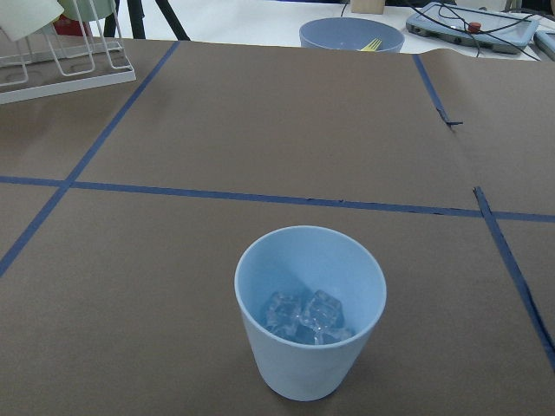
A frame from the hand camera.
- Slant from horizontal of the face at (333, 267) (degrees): 84
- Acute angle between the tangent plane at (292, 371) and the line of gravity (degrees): 8
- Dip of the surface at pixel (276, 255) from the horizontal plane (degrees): 84
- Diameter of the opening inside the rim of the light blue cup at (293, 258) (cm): 7.2
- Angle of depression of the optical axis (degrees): 41
